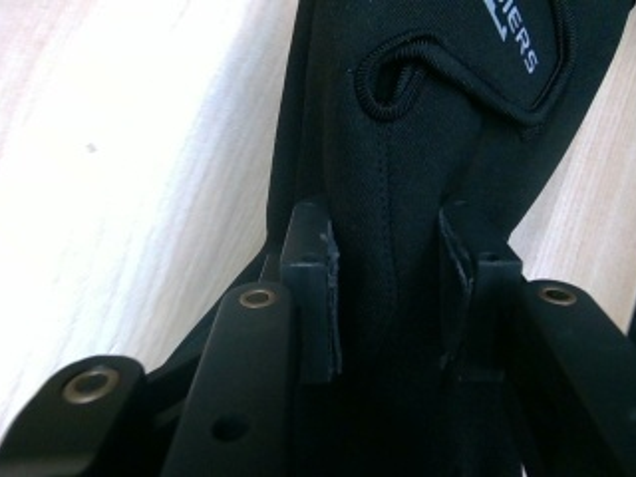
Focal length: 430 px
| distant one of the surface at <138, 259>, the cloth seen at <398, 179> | the surface at <138, 259> |
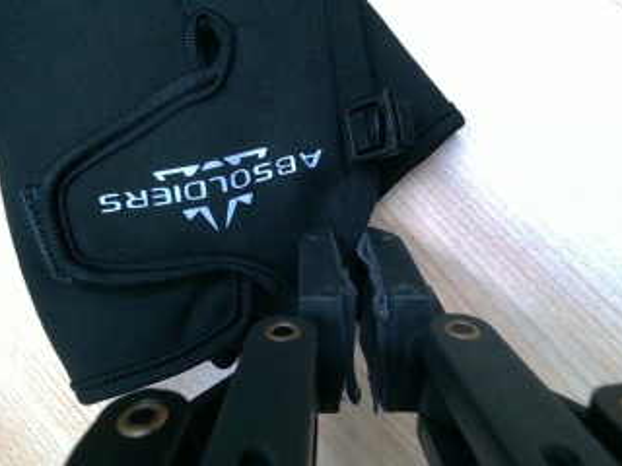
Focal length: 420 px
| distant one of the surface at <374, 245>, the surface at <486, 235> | the surface at <486, 235> |
